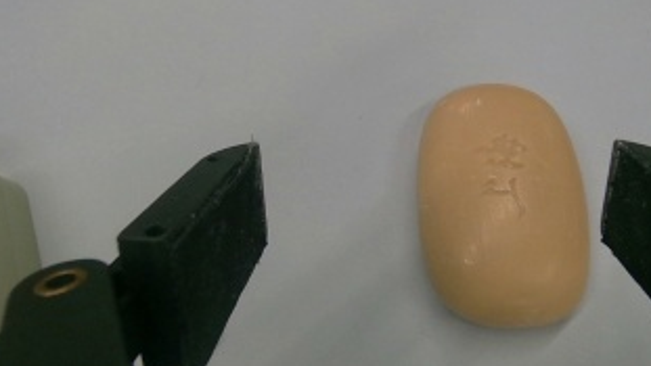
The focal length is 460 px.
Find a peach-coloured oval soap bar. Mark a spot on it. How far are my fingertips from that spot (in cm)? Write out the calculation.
Where the fingertips would meet: at (426, 172), depth ≈ 11.4 cm
Peach-coloured oval soap bar: at (503, 212), depth ≈ 14.8 cm
Ahead = object depth − fingertip depth = 14.8 − 11.4 = 3.4 cm
Right of the fingertips ≈ 2.8 cm
Down from the fingertips ≈ 1.5 cm
Straight-line distance = √(ahead² + right² + down²) = √(3.4² + 2.8² + 1.5²) = 4.7 cm
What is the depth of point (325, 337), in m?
0.153
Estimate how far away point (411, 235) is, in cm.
17.0
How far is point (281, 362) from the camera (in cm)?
15.0
